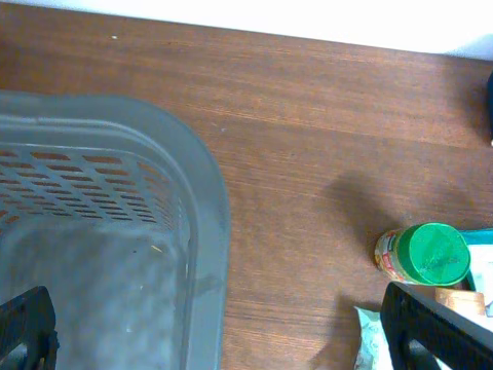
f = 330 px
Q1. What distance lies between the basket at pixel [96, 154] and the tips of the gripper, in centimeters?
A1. 13.9

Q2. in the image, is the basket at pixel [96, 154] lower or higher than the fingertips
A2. higher

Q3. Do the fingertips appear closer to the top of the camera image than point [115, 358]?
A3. yes

